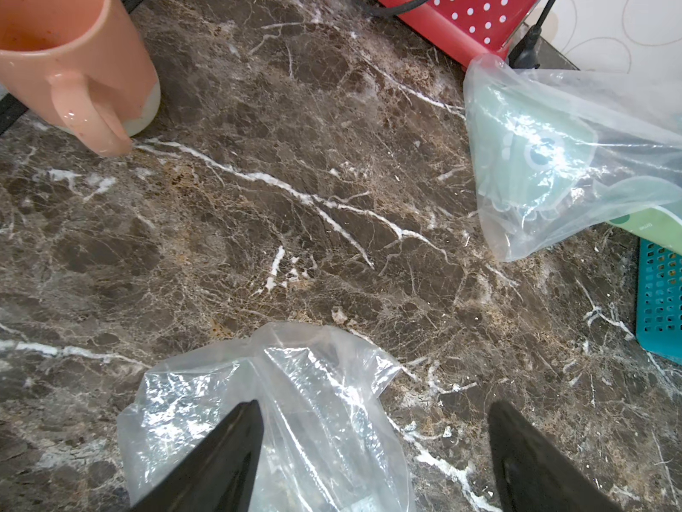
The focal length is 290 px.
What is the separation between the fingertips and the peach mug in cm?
About 24 centimetres.
